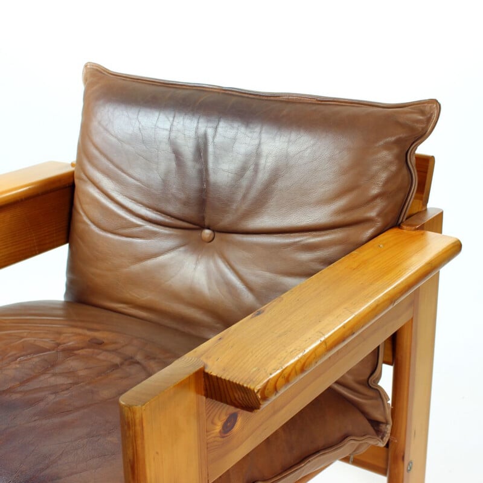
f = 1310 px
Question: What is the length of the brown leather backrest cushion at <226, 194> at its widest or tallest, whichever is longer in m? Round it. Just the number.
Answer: 0.6

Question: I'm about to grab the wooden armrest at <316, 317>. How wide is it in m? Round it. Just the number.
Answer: 0.1

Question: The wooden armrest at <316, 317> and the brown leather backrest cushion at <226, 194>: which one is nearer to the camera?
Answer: wooden armrest

